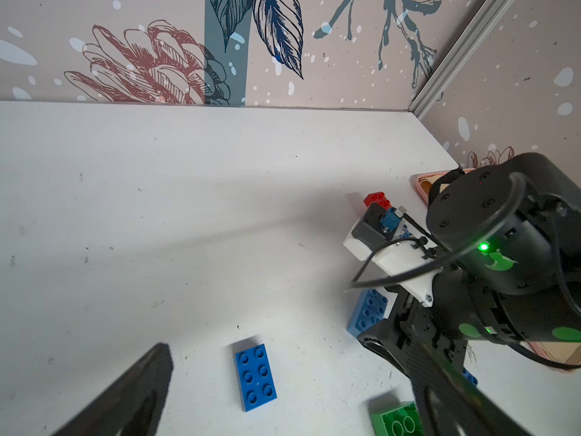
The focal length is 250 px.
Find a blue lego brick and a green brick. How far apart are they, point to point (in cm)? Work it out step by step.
Blue lego brick: pixel (257, 389), depth ~ 23.9 cm
Green brick: pixel (396, 421), depth ~ 25.9 cm
Offset in the image plane ~ 15.1 cm
Depth offset = 25.9 - 23.9 = 2.0 cm
Straight-line distance = sqrt(offset in the image plane**2 + depth offset**2) = sqrt(15.1**2 + 2.0**2) = 15.2 cm
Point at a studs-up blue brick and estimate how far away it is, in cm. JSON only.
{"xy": [372, 302], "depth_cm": 32.3}
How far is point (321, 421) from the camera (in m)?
0.26
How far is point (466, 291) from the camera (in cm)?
20.4
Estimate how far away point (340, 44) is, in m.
0.56
